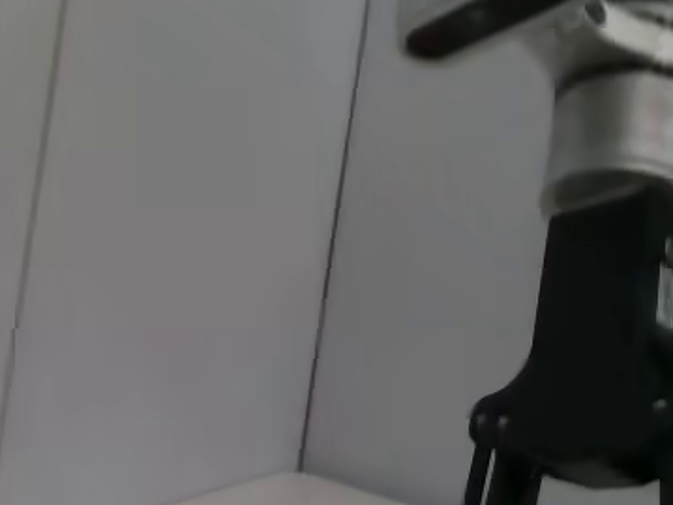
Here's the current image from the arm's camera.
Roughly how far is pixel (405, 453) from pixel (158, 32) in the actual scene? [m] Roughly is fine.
0.44
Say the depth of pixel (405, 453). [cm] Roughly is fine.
98
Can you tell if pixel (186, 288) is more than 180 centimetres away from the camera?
Nope.
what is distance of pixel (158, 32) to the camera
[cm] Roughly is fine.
72
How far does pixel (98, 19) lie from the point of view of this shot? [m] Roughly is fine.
0.66
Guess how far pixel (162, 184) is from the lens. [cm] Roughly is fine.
75
